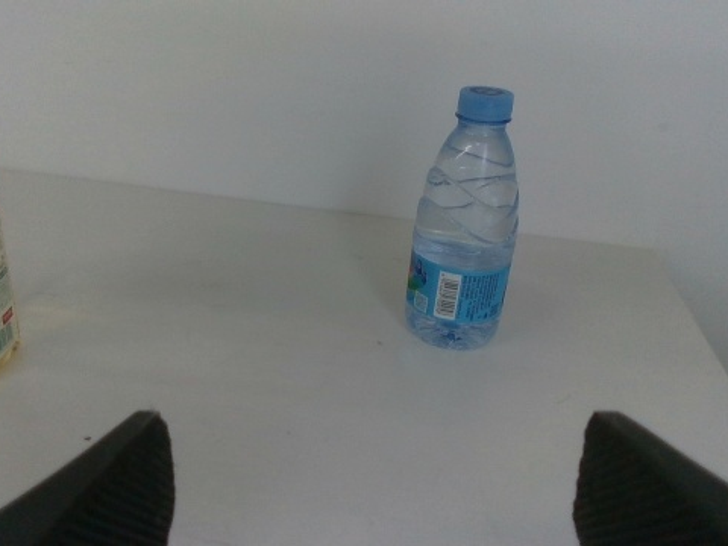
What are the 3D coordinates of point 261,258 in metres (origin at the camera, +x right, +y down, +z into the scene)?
(-0.086, -0.012, 0.569)

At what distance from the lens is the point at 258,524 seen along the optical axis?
1.031 ft

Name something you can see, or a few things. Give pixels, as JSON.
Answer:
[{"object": "blue-capped water bottle", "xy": [464, 220]}]

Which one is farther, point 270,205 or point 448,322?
point 270,205

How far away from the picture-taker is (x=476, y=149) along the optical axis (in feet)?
1.313

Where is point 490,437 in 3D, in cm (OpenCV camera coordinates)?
(7.1, 9.2, 38.8)

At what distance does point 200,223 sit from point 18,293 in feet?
0.600

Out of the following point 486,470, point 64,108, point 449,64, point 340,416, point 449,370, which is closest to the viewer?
point 486,470

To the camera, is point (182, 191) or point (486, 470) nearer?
point (486, 470)

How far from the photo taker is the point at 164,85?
0.621 m

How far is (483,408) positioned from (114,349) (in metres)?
0.231

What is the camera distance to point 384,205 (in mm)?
658

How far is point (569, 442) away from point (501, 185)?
0.152m

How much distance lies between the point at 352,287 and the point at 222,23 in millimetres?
258

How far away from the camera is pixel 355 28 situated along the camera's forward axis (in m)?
0.581

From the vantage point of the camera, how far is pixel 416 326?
472 millimetres

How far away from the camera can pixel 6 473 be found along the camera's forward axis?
12.79 inches

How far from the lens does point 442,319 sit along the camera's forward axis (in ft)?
1.487
